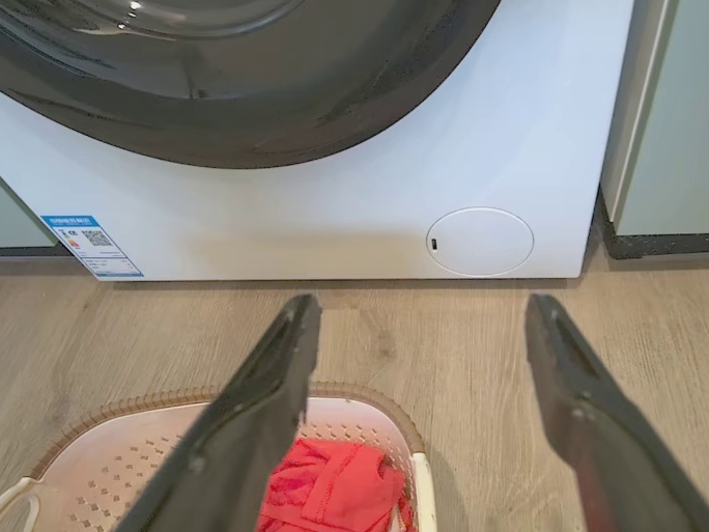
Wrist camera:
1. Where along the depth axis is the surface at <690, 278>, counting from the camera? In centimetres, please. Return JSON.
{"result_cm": 56.2}
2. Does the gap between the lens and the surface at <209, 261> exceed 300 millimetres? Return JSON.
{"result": true}
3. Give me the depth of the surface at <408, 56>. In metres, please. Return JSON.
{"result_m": 0.335}
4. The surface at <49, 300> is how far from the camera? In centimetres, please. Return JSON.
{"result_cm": 75.1}
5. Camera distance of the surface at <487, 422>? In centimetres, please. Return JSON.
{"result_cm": 51.1}
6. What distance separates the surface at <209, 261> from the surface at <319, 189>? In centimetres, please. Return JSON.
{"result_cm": 20.2}
